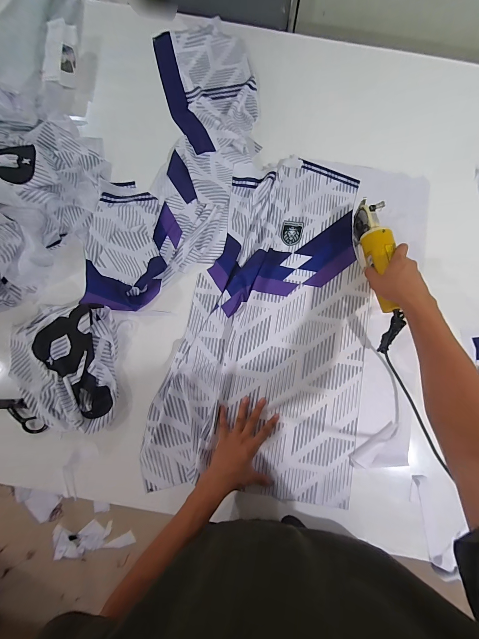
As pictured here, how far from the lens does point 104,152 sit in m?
0.653

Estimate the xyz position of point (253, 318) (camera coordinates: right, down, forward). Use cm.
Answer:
(3.2, -0.2, 59.0)

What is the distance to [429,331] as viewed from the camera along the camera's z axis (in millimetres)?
405

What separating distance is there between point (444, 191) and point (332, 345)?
49.2 cm

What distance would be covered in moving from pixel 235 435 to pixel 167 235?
1.534 feet

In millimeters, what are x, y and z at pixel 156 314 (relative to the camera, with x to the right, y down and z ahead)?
(-190, -12, 596)

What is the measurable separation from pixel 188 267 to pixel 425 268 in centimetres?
55.9

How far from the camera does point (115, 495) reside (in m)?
0.544

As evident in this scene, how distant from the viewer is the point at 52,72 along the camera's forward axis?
66.3 cm

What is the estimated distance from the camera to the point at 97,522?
132.2 cm

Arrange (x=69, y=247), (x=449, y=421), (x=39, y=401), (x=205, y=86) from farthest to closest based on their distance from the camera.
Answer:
1. (x=205, y=86)
2. (x=69, y=247)
3. (x=39, y=401)
4. (x=449, y=421)

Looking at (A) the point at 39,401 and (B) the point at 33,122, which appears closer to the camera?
(A) the point at 39,401

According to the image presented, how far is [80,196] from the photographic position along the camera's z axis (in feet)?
1.974

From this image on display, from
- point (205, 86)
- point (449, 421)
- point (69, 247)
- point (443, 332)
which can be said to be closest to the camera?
point (449, 421)

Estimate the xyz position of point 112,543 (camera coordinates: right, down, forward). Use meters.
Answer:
(-0.642, 1.126, 1.318)

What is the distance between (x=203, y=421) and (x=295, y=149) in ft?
2.352

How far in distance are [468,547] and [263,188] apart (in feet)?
2.215

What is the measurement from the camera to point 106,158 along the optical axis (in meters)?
0.645

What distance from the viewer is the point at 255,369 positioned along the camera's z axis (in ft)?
1.893

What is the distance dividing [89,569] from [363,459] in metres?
1.601

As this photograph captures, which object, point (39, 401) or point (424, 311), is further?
point (39, 401)

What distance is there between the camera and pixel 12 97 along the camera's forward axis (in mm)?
617
